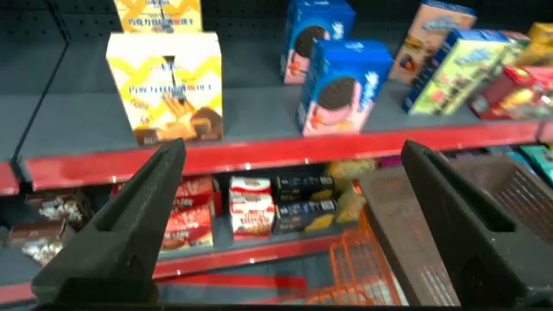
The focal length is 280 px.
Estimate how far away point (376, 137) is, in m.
0.460
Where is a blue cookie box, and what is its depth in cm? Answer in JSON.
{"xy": [329, 14], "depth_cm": 42.8}
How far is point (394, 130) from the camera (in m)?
0.467
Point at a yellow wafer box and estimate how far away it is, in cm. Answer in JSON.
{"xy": [164, 64], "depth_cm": 29.5}
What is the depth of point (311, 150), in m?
0.442
